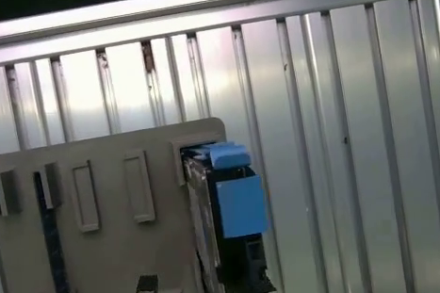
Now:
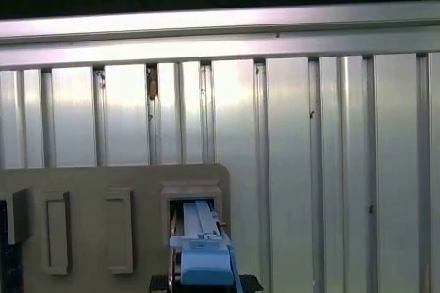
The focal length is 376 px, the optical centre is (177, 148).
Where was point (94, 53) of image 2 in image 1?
[95, 38]
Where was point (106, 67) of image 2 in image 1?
[107, 49]
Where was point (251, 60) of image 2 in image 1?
[228, 28]
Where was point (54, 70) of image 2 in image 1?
[62, 57]
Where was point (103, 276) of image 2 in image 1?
[129, 227]
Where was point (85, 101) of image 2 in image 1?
[92, 81]
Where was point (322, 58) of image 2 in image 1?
[288, 18]
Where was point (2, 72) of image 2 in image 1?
[16, 65]
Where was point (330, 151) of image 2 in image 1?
[305, 95]
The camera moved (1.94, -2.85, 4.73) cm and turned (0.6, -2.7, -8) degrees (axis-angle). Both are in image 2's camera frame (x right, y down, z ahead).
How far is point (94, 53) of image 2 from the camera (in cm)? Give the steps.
Match in image 1: (95, 38)
Lens distortion: small
Corrected for the turn = (95, 38) rotated by (-0.6, 2.7, 8) degrees = (129, 34)
Shift in x = 129 - 94 = 35 px
Pixels from centre = 129 - 177 = -48 px
Depth = (focal length * move right - pixels from centre * move ahead) / shift = (376 * 1.94 - (-48) * 4.73) / 35 = (729.44 - (-227.04)) / 35 = 956.48 / 35 = 27.3 cm
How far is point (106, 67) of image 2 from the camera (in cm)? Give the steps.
Match in image 1: (107, 49)
Lens distortion: small
Corrected for the turn = (107, 49) rotated by (-0.6, 2.7, 8) degrees = (139, 46)
Shift in x = 139 - 106 = 33 px
Pixels from centre = 139 - 177 = -38 px
Depth = (focal length * move right - pixels from centre * move ahead) / shift = (376 * 1.94 - (-38) * 4.73) / 33 = (729.44 - (-179.74)) / 33 = 909.18 / 33 = 27.6 cm
